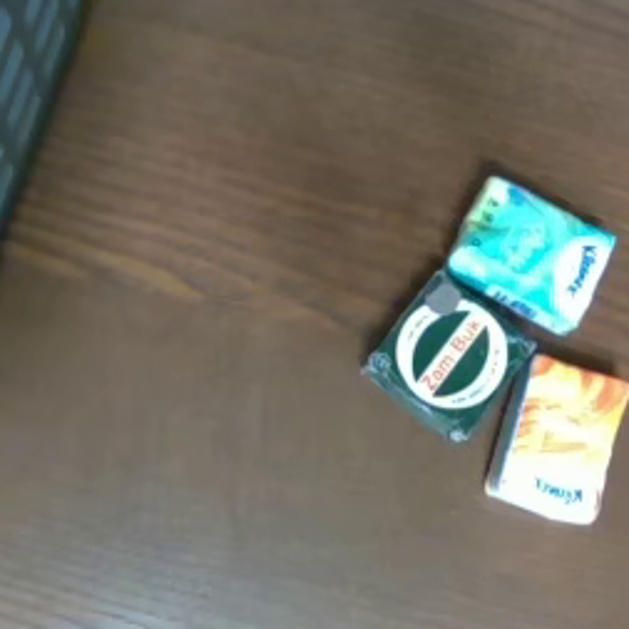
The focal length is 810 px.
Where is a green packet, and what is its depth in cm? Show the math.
Position in the image: (448, 359)
Edges: (399, 319), (498, 397)
Apparent size = sqrt((498 - 399)**2 + (397 - 319)**2) = 126 px
Physical size ~ 6.3 cm
Distance from the camera = focal length * physical size / apparent size = 810 * 6.3 / 126 = 40.5 cm
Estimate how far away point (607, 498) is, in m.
0.43
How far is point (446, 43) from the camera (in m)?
0.44
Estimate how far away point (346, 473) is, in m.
0.42
